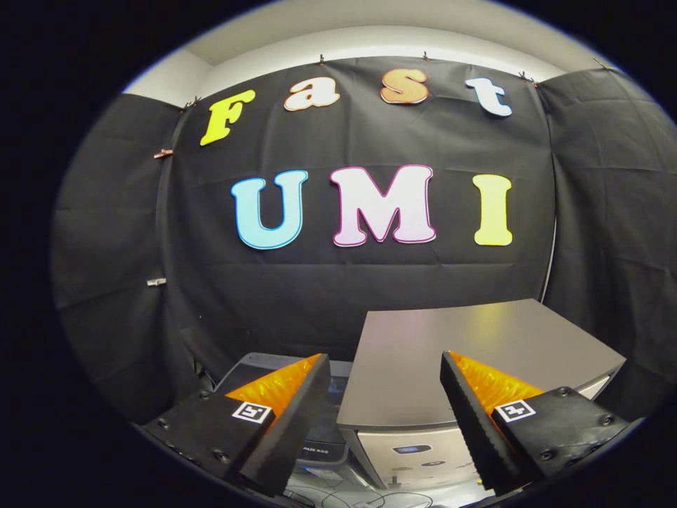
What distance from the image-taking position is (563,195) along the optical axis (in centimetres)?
56.8

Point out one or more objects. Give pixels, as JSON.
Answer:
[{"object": "washing machine", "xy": [467, 353]}]

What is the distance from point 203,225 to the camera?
34.77 inches

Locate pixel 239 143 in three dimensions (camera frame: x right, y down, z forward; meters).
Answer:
(-0.454, -0.533, 0.818)

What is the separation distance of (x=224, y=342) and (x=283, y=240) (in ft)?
2.19

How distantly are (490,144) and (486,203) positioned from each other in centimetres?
29.1

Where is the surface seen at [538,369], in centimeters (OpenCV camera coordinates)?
(23.3, 16.4, 16.5)

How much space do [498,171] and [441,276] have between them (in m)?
0.52

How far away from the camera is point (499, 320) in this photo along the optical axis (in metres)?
0.32

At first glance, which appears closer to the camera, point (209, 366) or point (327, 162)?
point (327, 162)

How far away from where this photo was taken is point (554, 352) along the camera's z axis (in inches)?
7.13

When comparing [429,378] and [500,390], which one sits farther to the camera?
[429,378]

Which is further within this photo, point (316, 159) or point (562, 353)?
point (316, 159)

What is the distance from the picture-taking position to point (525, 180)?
640mm

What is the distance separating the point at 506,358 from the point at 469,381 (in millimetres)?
211

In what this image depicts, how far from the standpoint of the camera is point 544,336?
23.0 centimetres

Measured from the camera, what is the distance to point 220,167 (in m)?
0.84

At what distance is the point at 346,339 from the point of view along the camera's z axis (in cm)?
85.9
